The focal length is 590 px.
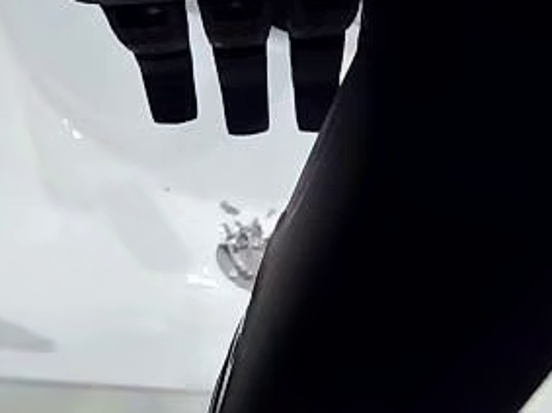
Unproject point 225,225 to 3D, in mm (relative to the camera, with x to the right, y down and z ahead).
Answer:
(-35, 12, 428)

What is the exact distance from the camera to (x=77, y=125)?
0.409 m

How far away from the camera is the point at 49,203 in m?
0.357

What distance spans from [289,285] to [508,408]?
2.4cm

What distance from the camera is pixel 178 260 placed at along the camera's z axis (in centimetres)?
38.6

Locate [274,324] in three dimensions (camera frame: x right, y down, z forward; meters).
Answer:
(0.000, 0.011, 0.057)

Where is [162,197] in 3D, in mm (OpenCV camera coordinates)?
(-78, -7, 419)

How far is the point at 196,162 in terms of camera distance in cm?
44.8

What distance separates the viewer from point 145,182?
0.419 metres

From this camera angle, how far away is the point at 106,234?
0.371 m

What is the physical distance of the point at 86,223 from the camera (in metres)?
0.369

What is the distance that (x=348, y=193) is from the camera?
5.0 cm

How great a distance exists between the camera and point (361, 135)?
0.158 feet
